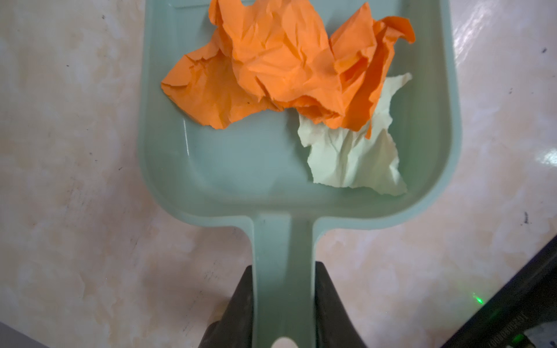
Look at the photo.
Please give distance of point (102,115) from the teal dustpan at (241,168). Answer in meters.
0.105
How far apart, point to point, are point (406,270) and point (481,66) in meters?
0.130
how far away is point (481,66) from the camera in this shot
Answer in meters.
0.111
